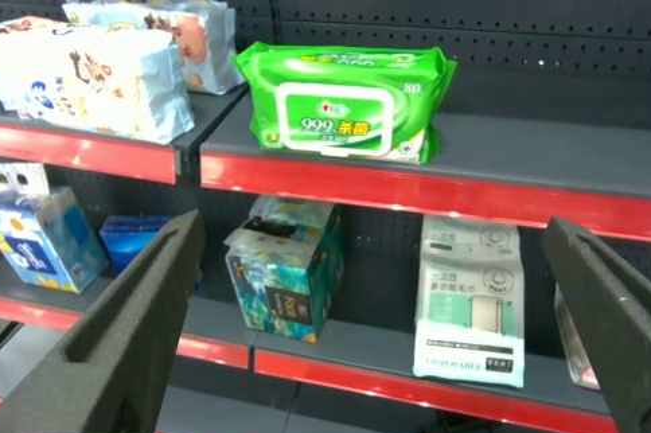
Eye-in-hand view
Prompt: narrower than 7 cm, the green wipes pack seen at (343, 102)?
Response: No

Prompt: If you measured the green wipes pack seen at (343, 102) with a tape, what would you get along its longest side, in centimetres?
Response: Approximately 18.1 cm

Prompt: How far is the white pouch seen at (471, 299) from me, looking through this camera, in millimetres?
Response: Approximately 708 mm

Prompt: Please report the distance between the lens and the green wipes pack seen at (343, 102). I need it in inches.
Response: Approximately 16.5 in

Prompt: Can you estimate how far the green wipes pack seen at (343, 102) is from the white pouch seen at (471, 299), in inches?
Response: Approximately 16.4 in

